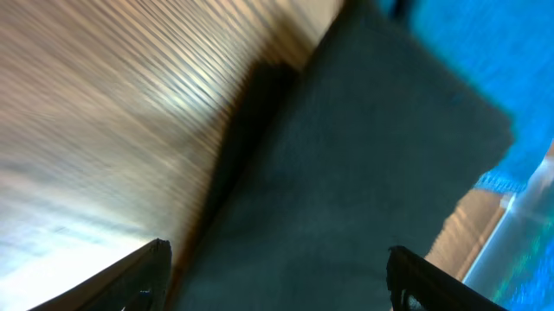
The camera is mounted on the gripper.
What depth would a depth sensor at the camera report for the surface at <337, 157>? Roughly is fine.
13 centimetres
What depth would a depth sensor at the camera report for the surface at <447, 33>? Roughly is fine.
17 centimetres
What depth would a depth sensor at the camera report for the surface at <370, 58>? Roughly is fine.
12 centimetres
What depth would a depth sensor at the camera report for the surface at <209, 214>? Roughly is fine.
18 centimetres
